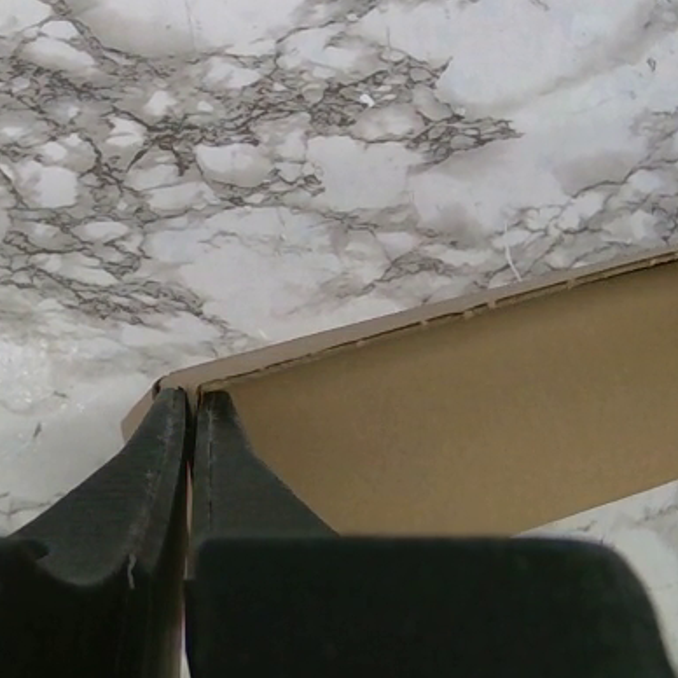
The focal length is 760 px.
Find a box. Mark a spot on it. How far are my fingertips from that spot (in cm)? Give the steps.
Where the fingertips would meet: pixel (197, 405), depth ≈ 14.9 cm
Box: pixel (481, 413), depth ≈ 20.1 cm
Ahead = object depth - fingertip depth = 20.1 - 14.9 = 5.2 cm
Right of the fingertips ≈ 7.3 cm
Down from the fingertips ≈ 0.9 cm
Total distance = √(ahead² + right² + down²) = √(5.2² + 7.3² + 0.9²) = 9.0 cm
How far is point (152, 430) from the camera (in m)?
0.118
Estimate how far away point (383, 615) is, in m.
0.032
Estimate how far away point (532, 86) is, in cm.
43.0
